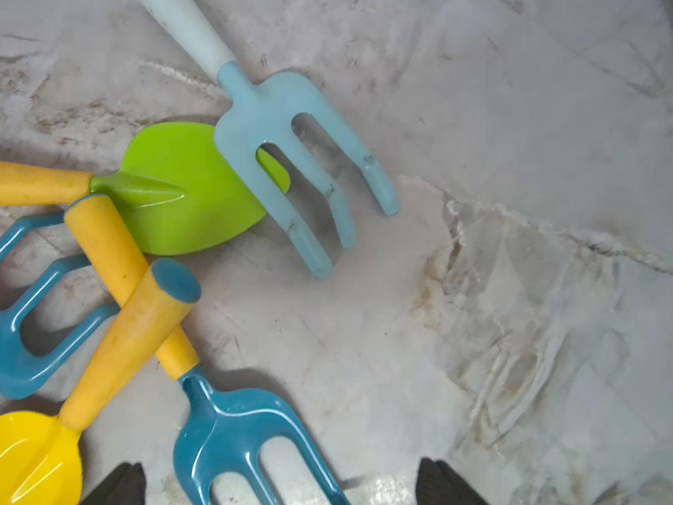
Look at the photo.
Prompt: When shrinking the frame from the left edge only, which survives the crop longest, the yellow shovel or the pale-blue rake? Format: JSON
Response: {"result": "the pale-blue rake"}

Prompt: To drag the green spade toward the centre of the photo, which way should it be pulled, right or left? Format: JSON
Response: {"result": "right"}

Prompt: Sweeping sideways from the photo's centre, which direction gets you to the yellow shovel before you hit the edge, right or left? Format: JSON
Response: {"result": "left"}

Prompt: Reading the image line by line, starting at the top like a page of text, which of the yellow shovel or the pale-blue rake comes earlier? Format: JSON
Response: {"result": "the pale-blue rake"}

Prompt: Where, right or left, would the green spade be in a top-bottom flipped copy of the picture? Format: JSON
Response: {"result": "left"}

